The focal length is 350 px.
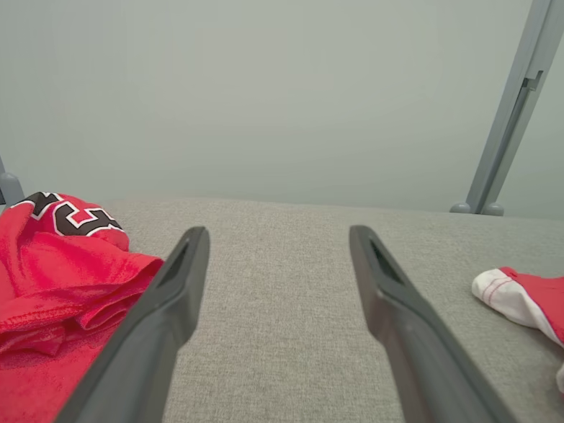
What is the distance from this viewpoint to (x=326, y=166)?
0.700 metres

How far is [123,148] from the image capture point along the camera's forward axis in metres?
0.706

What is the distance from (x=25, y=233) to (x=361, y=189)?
58.1 centimetres

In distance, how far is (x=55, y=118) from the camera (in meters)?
0.683

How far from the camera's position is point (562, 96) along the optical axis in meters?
0.614

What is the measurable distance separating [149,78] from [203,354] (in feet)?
1.824

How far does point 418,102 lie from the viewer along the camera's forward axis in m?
0.628

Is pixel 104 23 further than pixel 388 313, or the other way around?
pixel 104 23

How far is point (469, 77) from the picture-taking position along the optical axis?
0.602 m

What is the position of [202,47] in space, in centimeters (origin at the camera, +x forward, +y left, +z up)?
(60.4, 13.6, 28.1)

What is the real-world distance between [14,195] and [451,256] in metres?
0.871

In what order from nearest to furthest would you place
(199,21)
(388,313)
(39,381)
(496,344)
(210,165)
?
(388,313) → (39,381) → (496,344) → (199,21) → (210,165)

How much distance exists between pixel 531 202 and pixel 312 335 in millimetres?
701

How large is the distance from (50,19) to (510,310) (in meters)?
0.770

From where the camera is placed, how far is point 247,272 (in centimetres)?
30.5

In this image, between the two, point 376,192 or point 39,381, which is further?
point 376,192

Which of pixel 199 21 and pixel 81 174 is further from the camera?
pixel 81 174

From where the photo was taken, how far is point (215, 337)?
24.2cm

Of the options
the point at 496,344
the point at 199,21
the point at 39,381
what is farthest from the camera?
the point at 199,21

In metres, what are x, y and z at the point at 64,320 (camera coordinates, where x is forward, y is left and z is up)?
(0.207, 0.128, -0.064)

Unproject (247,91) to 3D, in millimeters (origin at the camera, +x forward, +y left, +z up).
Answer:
(637, 62, 215)

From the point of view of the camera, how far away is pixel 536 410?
199 mm

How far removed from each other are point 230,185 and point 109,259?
0.504 metres
